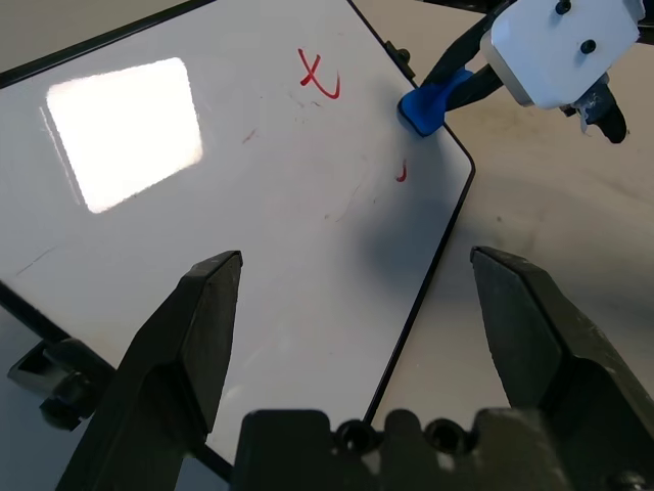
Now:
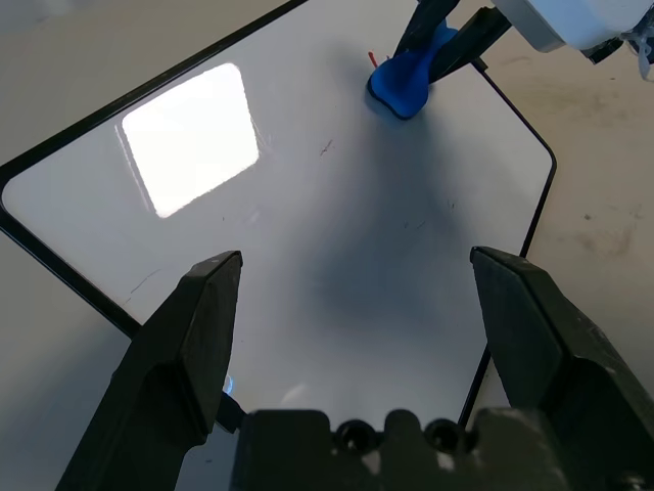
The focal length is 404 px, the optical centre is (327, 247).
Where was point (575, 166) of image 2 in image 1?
[492, 173]
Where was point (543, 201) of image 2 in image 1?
[462, 203]
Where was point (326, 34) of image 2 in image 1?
[265, 31]
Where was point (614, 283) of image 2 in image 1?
hidden
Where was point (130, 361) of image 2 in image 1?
on the gripper
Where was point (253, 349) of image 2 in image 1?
hidden
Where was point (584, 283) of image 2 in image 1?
hidden
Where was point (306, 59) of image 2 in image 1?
[243, 53]
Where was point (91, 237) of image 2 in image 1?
out of view
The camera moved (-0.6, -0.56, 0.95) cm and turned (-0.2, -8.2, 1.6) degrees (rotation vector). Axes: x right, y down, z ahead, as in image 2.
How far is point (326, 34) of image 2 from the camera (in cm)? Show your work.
In image 1: (265, 31)
Lens distortion: small
Corrected for the turn = (265, 31) rotated by (0.2, 8.2, -1.6) degrees = (317, 33)
Shift in x = 317 - 326 = -9 px, too small to triangulate
Depth ~ 23.8 cm
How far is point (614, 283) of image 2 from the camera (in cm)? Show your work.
In image 1: hidden, so can't triangulate
Depth ~ 23.4 cm
